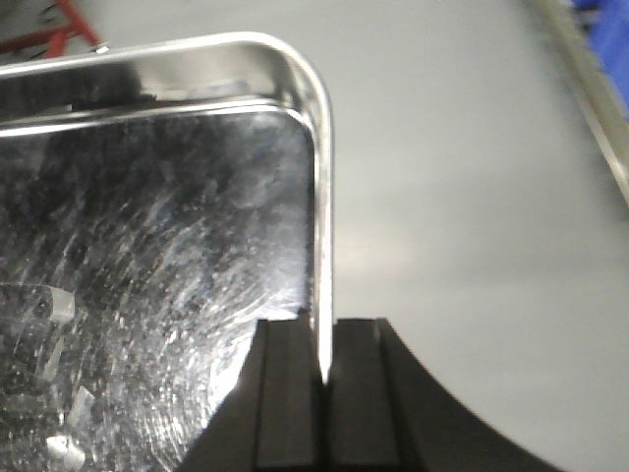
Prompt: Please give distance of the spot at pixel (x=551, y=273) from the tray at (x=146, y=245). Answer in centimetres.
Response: Roughly 108.0 centimetres.

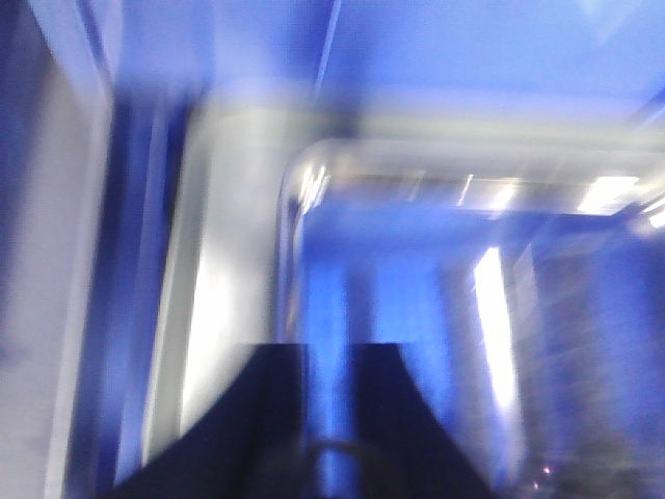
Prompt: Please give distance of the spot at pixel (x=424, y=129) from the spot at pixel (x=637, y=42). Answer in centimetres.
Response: Roughly 10.9 centimetres.

